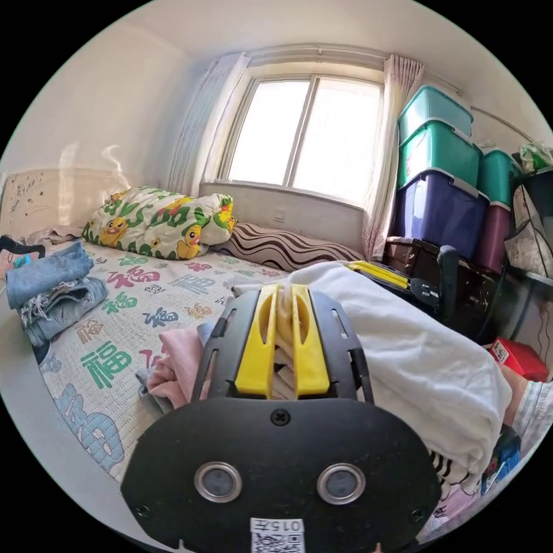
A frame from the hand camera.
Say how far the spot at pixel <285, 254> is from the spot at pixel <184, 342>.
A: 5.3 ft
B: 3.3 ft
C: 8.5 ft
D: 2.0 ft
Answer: B
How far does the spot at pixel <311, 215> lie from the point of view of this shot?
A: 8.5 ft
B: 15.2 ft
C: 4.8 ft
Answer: C
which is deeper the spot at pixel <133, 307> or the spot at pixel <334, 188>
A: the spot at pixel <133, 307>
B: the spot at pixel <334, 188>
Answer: B
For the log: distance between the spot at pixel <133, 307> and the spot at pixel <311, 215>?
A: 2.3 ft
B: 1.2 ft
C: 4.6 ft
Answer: C
